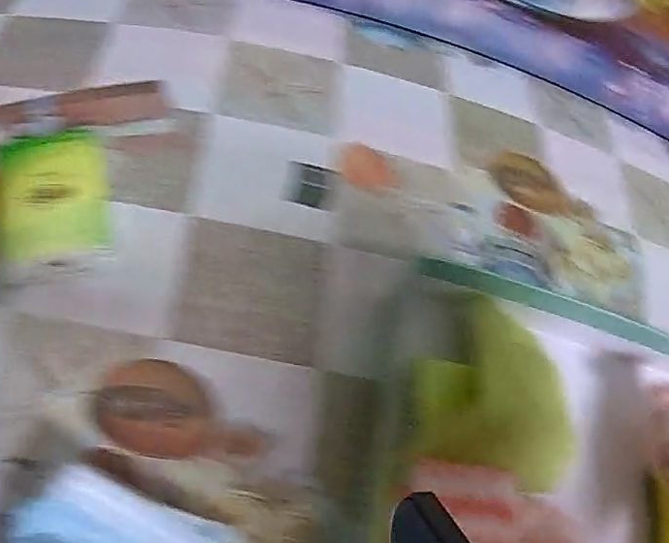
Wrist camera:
The 3D distance between the table at <254, 296> and the green cloth at <507, 402> comes to 11.6 cm.
Comparing the green-rimmed tray at <594, 324> and the green box at <54, 197>, the more distant object is the green-rimmed tray.
In camera coordinates, the table at <254, 296> has a depth of 25.7 cm.
The camera is separated from the spot at pixel <337, 69> by 33.6 cm.
Given the spot at pixel <142, 401> and the spot at pixel <265, 88>, the farther one from the lens is the spot at pixel <265, 88>.
Measured from the camera, the farther of the green cloth at <507, 402> and the spot at pixel <378, 30> is the spot at pixel <378, 30>.
The spot at pixel <181, 170> has a depth from the camera of 27.5 cm.
In camera coordinates, the spot at pixel <314, 502> has a depth of 22.4 cm.
